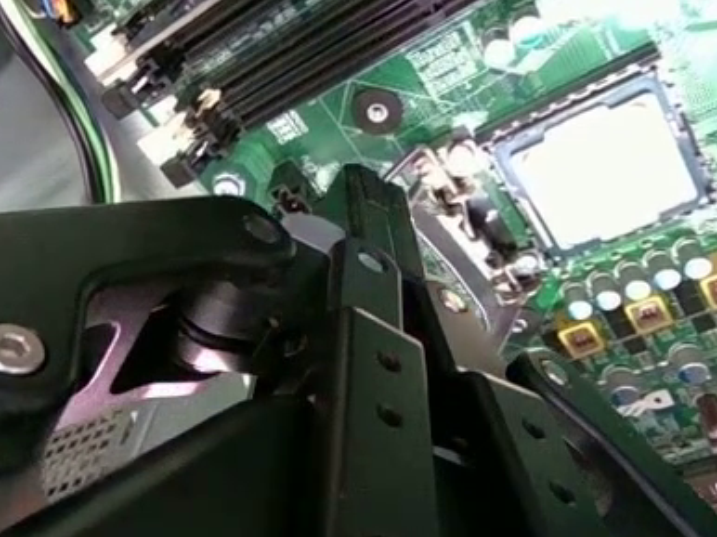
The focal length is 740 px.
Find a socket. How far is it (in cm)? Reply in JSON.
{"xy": [511, 164], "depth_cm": 16.9}
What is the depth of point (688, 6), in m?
0.148
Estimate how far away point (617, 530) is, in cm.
10.1
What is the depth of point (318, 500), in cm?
7.0
